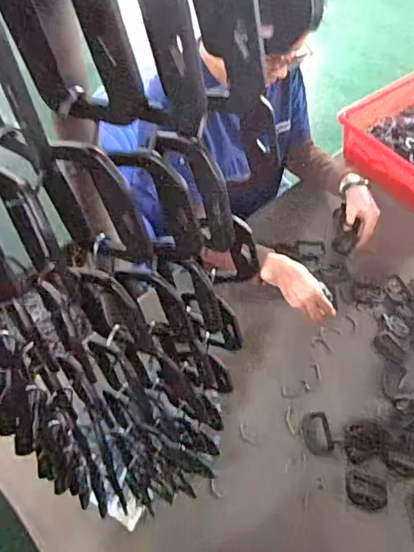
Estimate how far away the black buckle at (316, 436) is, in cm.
78.2
